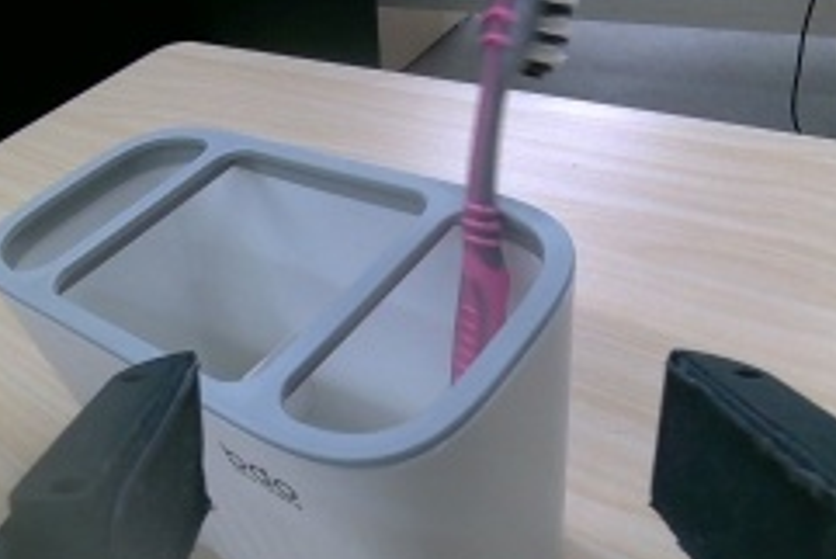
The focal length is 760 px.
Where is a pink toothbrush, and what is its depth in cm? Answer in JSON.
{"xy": [480, 237], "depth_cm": 16.3}
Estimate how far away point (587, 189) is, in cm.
35.8
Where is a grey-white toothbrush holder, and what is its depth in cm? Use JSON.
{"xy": [393, 515], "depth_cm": 13.7}
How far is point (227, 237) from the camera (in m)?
0.235
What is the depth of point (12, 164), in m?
0.495
